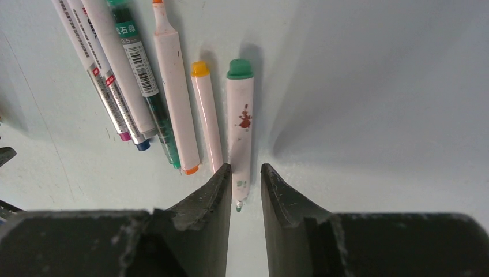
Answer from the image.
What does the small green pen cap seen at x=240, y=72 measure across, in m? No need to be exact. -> Something like 0.01 m.
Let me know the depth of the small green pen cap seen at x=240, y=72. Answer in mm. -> Depth: 116 mm.
